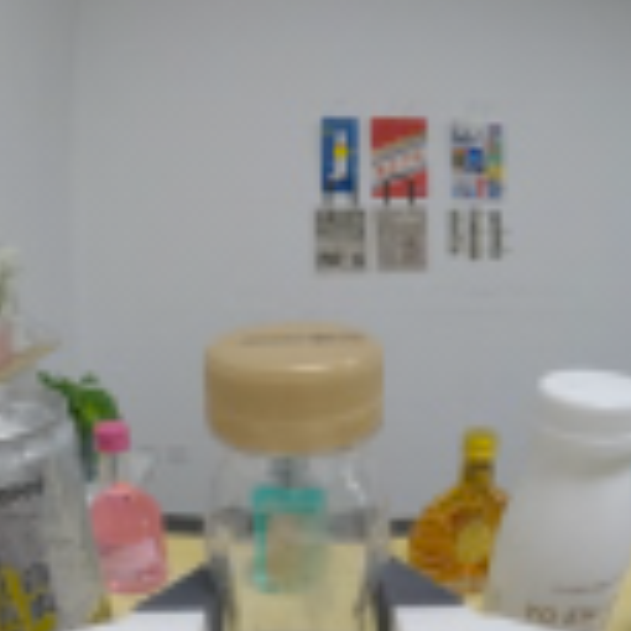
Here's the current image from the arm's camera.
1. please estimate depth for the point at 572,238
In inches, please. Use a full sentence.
The z-distance from the camera to the point at 572,238 is 77.0 in.
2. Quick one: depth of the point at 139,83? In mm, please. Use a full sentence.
The point at 139,83 is at a depth of 1845 mm.
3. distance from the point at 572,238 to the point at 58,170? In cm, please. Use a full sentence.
The distance from the point at 572,238 to the point at 58,170 is 198.1 cm.
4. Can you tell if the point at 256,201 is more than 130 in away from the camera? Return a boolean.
false
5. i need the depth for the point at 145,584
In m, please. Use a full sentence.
Measured from the camera, the point at 145,584 is 0.261 m away.
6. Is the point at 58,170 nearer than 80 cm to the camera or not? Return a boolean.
false
